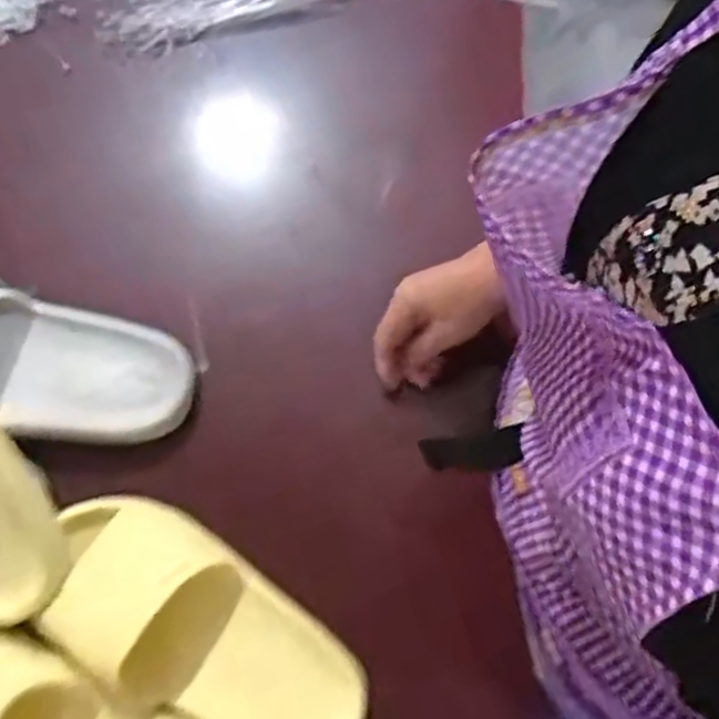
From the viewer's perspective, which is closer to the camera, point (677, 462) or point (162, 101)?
point (677, 462)

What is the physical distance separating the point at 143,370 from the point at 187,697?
227mm

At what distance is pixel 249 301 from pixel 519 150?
501 mm

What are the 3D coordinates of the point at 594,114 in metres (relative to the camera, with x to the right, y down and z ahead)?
(0.090, -0.094, 0.284)

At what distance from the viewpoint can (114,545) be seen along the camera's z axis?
1.843ft

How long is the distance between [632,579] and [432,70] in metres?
0.599

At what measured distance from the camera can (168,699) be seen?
53.0cm

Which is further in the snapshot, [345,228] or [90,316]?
[345,228]

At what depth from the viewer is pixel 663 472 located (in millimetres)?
250

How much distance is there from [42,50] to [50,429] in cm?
38.2

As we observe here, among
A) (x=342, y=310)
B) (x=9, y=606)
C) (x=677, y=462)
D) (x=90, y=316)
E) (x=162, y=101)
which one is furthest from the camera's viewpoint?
(x=342, y=310)

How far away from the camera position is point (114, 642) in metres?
0.546

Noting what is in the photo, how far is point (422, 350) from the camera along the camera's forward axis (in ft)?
1.859

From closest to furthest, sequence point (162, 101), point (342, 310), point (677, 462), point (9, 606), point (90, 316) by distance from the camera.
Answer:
1. point (677, 462)
2. point (9, 606)
3. point (90, 316)
4. point (162, 101)
5. point (342, 310)

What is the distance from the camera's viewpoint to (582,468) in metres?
0.289

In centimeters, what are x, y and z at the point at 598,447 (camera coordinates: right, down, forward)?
(8.6, 3.1, 28.0)

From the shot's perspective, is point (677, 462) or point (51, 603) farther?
point (51, 603)

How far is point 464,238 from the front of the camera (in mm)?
806

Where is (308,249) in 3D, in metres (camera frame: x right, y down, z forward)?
(-0.050, -0.113, 0.778)

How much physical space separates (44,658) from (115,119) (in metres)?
0.451

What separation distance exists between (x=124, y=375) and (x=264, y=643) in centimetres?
21.8

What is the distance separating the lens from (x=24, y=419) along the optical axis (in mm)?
576

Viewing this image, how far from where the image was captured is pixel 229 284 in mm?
763
